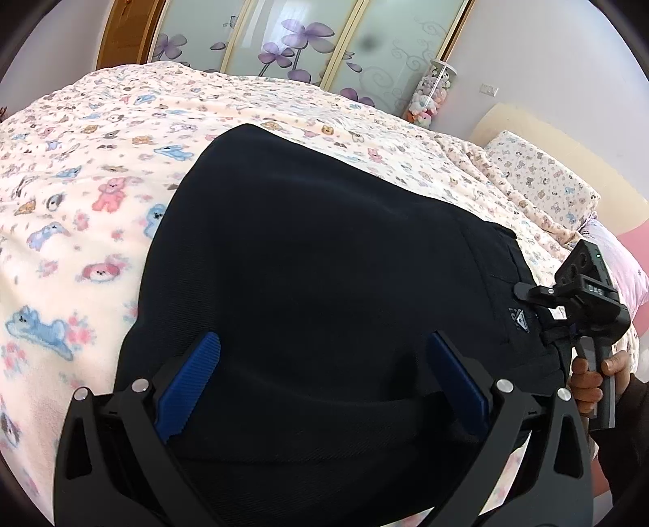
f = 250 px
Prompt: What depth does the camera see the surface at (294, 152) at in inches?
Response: 7.3

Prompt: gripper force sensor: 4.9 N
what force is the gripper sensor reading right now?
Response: 4.9 N

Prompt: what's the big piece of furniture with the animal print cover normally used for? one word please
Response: sleeping

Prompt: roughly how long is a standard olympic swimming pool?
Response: an olympic swimming pool is 50 metres long.

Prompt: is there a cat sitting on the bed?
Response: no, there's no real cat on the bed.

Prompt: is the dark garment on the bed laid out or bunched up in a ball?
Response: laid out

